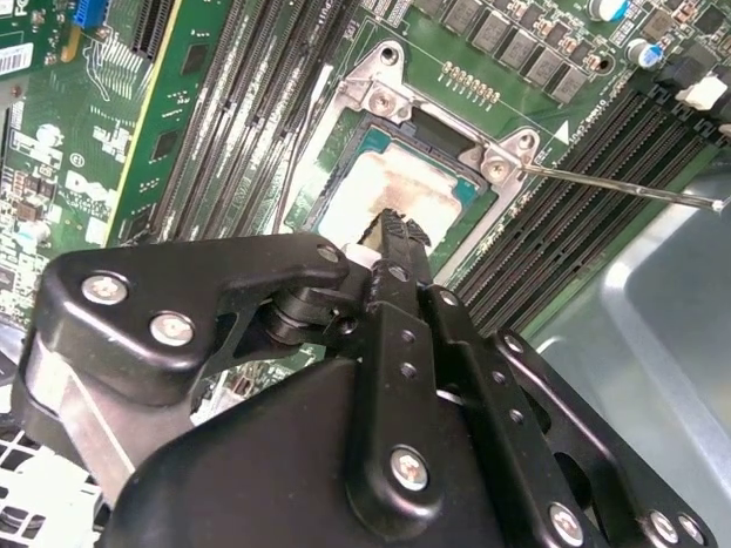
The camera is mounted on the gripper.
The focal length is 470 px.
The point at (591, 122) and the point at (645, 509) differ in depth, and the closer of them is the point at (645, 509).
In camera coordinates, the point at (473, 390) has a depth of 0.090 meters.
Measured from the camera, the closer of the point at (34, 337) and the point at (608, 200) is the point at (34, 337).
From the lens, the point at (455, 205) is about 0.169 meters away.
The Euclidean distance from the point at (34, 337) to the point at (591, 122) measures 0.167 meters.
